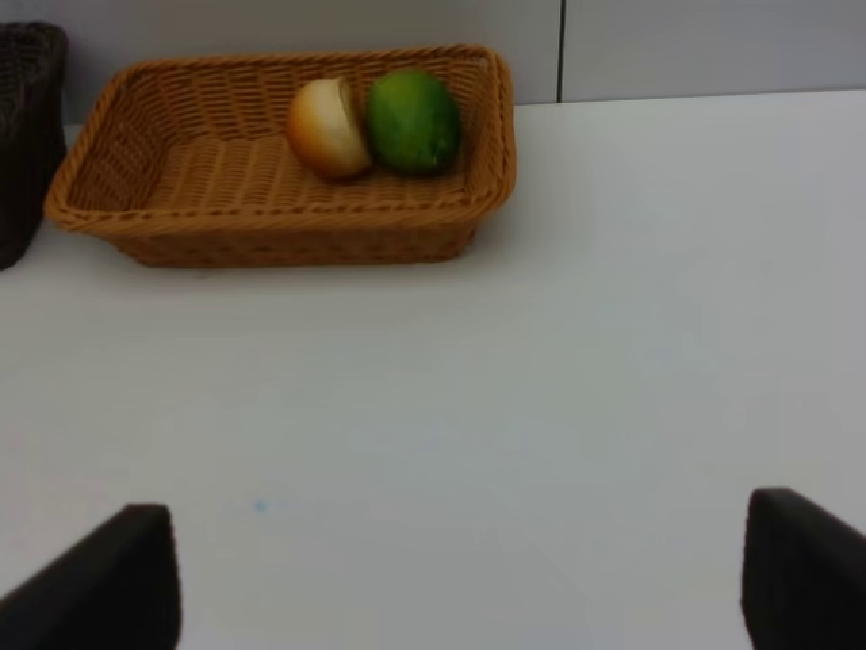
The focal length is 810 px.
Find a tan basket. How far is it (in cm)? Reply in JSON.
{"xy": [181, 172], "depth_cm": 58.5}
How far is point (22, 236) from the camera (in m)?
0.54
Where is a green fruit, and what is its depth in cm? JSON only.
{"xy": [413, 114], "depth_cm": 52.2}
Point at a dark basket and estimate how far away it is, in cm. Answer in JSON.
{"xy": [31, 46], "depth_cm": 56.6}
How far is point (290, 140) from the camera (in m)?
0.54
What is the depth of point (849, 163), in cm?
54.9
